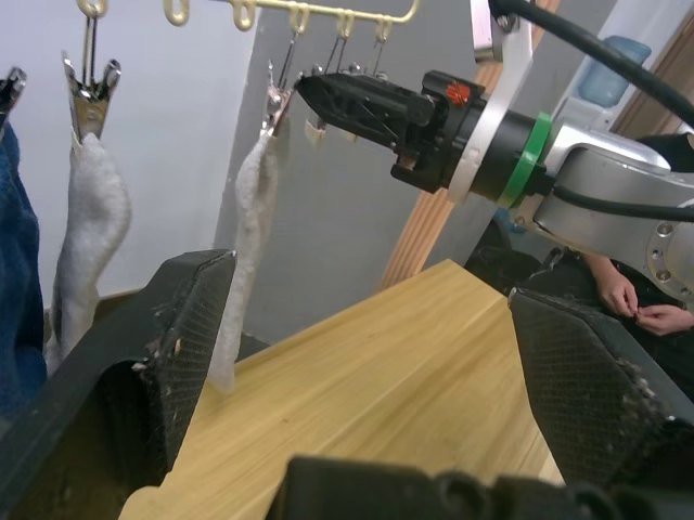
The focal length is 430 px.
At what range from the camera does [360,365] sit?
36.0 cm

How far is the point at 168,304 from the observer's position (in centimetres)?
6.9

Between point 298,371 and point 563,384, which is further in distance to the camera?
point 298,371

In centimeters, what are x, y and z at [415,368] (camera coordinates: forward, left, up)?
(38.9, -6.4, -10.1)

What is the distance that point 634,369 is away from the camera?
0.221ft

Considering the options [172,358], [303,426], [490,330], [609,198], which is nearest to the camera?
[172,358]

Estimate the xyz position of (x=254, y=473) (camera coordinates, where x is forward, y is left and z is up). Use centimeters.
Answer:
(26.6, 5.6, -13.5)

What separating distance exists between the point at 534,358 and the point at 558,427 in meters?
0.016

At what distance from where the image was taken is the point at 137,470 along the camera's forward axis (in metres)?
0.068

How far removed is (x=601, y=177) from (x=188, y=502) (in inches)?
11.02

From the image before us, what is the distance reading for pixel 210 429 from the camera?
270 mm

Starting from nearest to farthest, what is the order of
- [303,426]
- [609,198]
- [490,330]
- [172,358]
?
[172,358] → [609,198] → [303,426] → [490,330]

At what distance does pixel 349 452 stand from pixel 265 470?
6.3 centimetres

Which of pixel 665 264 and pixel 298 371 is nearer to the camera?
pixel 665 264

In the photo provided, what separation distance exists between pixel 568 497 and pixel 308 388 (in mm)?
286

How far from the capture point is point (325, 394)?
32.4 centimetres

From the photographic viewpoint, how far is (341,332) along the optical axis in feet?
1.224

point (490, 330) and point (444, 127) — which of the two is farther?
point (490, 330)

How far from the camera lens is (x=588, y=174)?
20.7 cm

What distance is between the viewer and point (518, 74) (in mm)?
204

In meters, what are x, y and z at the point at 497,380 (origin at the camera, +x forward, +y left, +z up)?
(0.430, -0.153, -0.125)

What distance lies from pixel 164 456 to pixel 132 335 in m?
0.021
